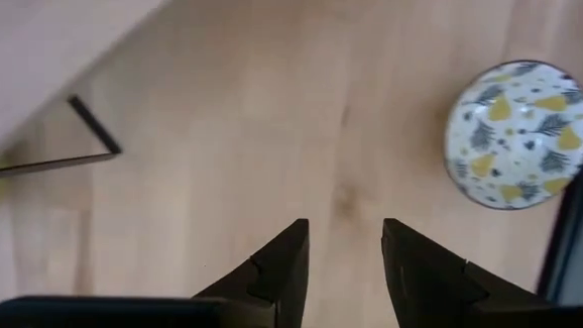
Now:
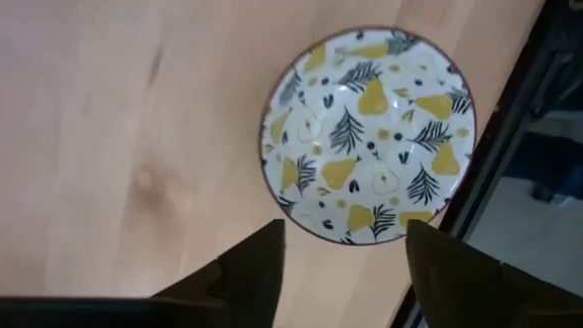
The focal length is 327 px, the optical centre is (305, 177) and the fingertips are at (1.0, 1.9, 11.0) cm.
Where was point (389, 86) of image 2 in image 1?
[511, 97]
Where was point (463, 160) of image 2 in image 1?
out of view
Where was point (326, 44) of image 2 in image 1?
[477, 81]
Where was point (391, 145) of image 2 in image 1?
[517, 138]
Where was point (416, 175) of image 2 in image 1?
[543, 155]
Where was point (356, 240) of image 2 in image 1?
[516, 206]
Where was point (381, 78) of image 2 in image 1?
[505, 93]
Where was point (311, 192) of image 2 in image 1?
[469, 180]
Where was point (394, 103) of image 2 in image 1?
[517, 108]
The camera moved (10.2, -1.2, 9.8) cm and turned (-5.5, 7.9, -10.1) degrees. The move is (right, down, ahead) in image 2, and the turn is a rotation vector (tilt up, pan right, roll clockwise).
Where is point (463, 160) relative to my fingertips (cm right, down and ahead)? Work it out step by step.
Same point in image 1: out of view, so can't triangulate
Estimated depth ~ 18.9 cm
Right of the camera = (x - centre x) * depth / focal length = (463 - 305) * 18.9 / 327 = 9.1 cm
Down from the camera = (y - centre y) * depth / focal length = (160 - 177) * 18.9 / 327 = -1.0 cm
From the fingertips = (right, down, depth) - fingertips = (9.1, -1.0, 18.9) - (1.0, 1.9, 11.0) = (8.1, -2.9, 7.9) cm
Between the fingers? no
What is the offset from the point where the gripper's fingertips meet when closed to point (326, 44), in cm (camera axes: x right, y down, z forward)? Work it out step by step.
Same point in image 1: (477, 81)
Lens distortion: small
With the camera's turn undone = (477, 81) rotated by (5.5, -7.9, 10.1) degrees = (443, 80)
Shift in x = 443 - 326 = 117 px
Pixels from centre = 443 - 305 = 138 px
Depth = (focal length * move right - pixels from centre * move ahead) / shift = (327 * 10.2 - 138 * 9.8) / 117 = (3335.4 - 1352.4) / 117 = 1983 / 117 = 16.9 cm
Right of the camera = (x - centre x) * depth / focal length = (326 - 305) * 16.9 / 327 = 1.1 cm
Down from the camera = (y - centre y) * depth / focal length = (44 - 177) * 16.9 / 327 = -6.9 cm
From the fingertips = (right, down, depth) - fingertips = (1.1, -6.9, 16.9) - (1.0, 1.9, 11.0) = (0.1, -8.8, 5.9) cm
Between the fingers? no
